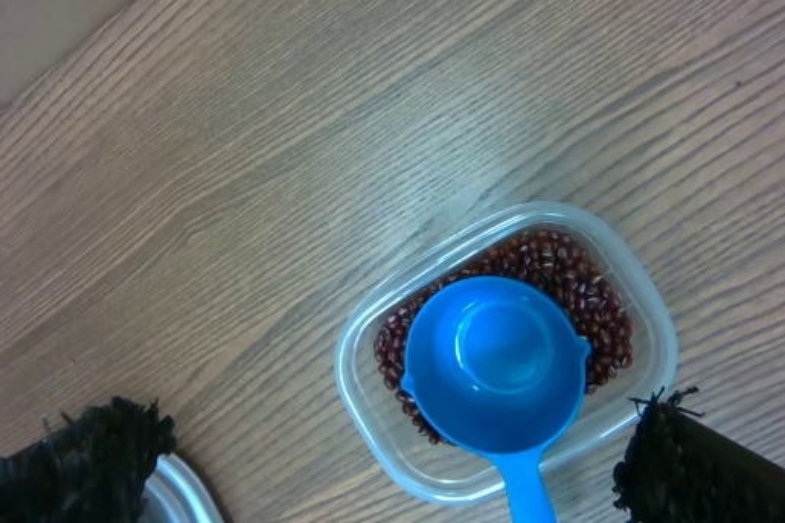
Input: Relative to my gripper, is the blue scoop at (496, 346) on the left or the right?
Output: right
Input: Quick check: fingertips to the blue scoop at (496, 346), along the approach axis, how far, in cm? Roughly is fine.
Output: about 15 cm
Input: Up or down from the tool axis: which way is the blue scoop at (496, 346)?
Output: down
